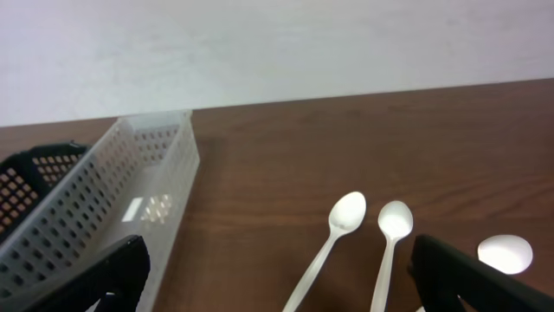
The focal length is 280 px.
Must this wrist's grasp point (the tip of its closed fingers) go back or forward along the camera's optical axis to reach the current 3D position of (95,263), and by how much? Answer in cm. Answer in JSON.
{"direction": "back", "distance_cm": 2.3}

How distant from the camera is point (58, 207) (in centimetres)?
30.3

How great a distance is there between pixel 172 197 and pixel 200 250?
0.072 meters

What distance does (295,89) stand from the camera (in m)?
0.599

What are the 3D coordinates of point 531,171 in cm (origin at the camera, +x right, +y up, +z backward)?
(33.2, -2.1, -36.0)

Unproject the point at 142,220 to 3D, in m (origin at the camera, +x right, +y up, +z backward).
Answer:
(-0.123, -0.061, -0.261)

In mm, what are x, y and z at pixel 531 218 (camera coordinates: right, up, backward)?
(280, -70, -303)

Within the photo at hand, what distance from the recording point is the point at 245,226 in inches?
13.63

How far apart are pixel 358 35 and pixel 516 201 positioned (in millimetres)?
367

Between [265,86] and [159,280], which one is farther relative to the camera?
[265,86]

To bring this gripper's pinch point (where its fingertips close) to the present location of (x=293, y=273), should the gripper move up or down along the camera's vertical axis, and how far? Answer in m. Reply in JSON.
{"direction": "down", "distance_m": 0.087}

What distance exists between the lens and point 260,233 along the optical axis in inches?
13.17

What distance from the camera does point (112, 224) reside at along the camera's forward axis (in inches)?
14.51

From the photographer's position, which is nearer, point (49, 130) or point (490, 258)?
point (490, 258)

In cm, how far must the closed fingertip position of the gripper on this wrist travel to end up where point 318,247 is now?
23.0

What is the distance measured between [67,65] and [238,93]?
36.7 cm

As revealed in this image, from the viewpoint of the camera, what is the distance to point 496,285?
60 millimetres

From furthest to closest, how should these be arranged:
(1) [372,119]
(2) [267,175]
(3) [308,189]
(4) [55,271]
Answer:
(1) [372,119]
(2) [267,175]
(3) [308,189]
(4) [55,271]

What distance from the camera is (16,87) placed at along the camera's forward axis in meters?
0.634

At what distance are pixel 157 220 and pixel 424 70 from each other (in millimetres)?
555

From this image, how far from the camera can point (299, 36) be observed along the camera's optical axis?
534 mm

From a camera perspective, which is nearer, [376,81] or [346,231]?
[346,231]

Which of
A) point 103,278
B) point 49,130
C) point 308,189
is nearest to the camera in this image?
point 103,278

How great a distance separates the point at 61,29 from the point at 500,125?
814 millimetres

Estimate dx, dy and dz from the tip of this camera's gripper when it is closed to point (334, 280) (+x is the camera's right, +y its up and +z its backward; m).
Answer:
(0.060, -0.089, -0.181)

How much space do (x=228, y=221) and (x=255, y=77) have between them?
0.338 meters

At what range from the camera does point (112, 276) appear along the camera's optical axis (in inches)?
3.00
